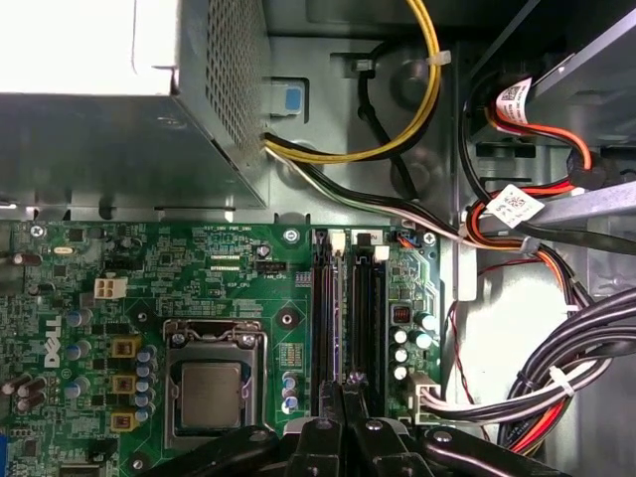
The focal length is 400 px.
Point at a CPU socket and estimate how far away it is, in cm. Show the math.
Pixel: (211, 392)
Edge pixels: (166, 385), (265, 385)
Size in pixels = 265 - 166 = 99 px
Real size: about 5.0 cm
Depth = focal length * real size / size in pixels = 400 * 5.0 / 99 = 20.2 cm
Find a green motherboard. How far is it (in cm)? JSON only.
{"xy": [199, 267], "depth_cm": 20.7}
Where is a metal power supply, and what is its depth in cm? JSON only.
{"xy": [98, 119], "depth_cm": 7.9}
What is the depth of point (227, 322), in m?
0.204
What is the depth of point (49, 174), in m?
0.134
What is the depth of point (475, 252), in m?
0.215
